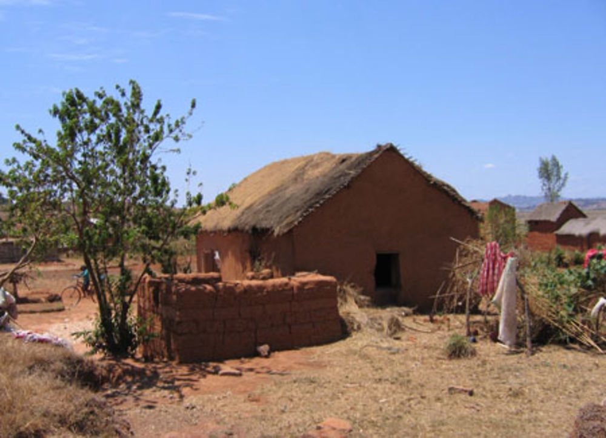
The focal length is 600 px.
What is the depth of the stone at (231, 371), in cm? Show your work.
Opposite edges: (217, 372), (242, 373)
Physical span ≈ 35.4 cm
Apparent span = √((242 - 217)² + (373 - 372)²) = 25 px
Depth = focal length × physical span / apparent span = 600 × 35.4 / 25 = 849.6 cm
